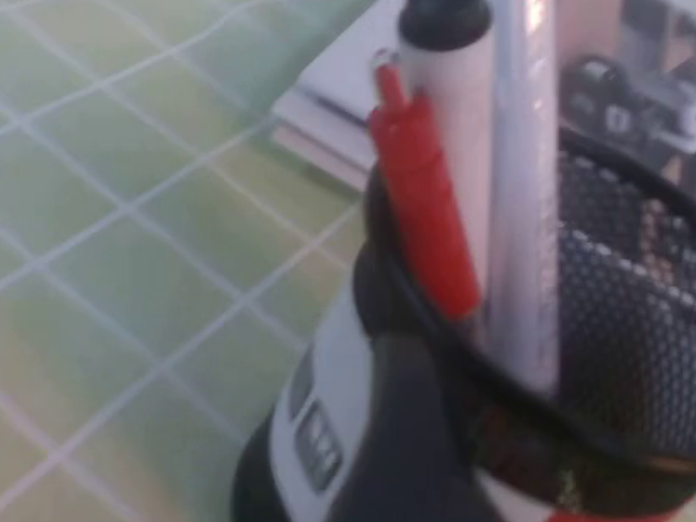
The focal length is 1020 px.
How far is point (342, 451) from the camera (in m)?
0.21
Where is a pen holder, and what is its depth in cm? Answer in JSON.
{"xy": [669, 404], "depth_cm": 21.5}
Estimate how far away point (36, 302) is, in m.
0.28
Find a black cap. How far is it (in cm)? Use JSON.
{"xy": [447, 11], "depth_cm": 17.2}
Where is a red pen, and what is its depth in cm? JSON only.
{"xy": [407, 138], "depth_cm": 17.6}
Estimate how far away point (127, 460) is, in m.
0.25
